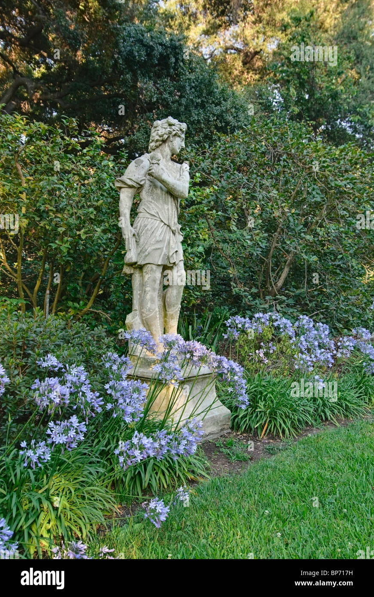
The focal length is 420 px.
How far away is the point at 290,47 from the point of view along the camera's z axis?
12.1 metres

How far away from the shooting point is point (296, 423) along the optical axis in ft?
15.0

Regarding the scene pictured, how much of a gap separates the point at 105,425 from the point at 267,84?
43.4 ft

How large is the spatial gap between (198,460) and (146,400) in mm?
695

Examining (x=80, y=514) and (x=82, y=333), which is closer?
(x=80, y=514)

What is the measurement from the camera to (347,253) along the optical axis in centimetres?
685

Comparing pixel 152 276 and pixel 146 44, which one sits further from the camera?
pixel 146 44

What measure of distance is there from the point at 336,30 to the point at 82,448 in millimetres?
16463

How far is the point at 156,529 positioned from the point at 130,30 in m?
11.2

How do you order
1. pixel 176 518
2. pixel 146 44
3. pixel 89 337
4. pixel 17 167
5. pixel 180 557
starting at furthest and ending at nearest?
pixel 146 44, pixel 17 167, pixel 89 337, pixel 176 518, pixel 180 557

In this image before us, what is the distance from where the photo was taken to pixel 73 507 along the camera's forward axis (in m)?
2.46

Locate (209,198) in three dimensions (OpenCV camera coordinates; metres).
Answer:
(0.35, -1.52, 6.43)

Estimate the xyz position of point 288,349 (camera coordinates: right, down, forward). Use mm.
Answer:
(1257, 639, 5254)

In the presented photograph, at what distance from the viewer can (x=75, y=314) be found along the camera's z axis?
5827 mm

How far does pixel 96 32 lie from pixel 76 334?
1016 centimetres

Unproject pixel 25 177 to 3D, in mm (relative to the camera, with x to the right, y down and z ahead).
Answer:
(-2065, -1550, 5409)

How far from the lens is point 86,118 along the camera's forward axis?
11.6 meters

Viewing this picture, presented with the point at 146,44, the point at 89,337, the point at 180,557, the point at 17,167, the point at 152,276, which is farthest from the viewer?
the point at 146,44

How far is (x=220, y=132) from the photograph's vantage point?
36.5 ft

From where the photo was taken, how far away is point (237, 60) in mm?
14486

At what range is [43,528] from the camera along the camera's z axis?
2.28m

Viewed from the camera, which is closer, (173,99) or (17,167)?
(17,167)
